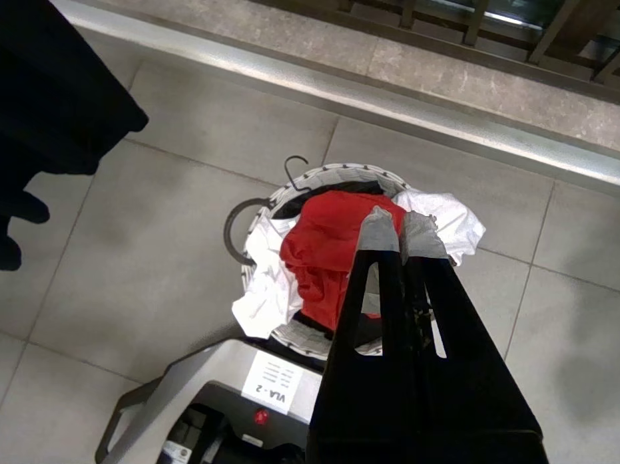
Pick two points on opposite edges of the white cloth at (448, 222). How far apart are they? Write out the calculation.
True size ≈ 15.2 cm
Edge pixels: (416, 189), (475, 249)
Size in pixels = √((475 - 416)² + (249 - 189)²) = 84 px
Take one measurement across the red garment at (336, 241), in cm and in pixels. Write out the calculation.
True size ≈ 20.9 cm
Edge pixels: (300, 295), (368, 194)
Size in pixels = √((368 - 300)² + (295 - 194)²) = 122 px
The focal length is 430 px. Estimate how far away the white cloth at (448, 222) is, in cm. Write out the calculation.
Depth = focal length · true size / size in pixels = 430 · 15.2 / 84 = 77.8 cm
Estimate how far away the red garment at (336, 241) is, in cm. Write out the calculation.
Depth = focal length · true size / size in pixels = 430 · 20.9 / 122 = 73.7 cm
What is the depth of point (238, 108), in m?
1.182
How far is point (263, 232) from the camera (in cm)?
79.5
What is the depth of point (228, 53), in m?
1.057
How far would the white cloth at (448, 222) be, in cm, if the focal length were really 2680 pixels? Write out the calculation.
Depth = focal length · true size / size in pixels = 2680 · 15.2 / 84 = 485.0 cm
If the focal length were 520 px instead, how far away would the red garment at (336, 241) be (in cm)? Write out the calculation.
Depth = focal length · true size / size in pixels = 520 · 20.9 / 122 = 89.1 cm
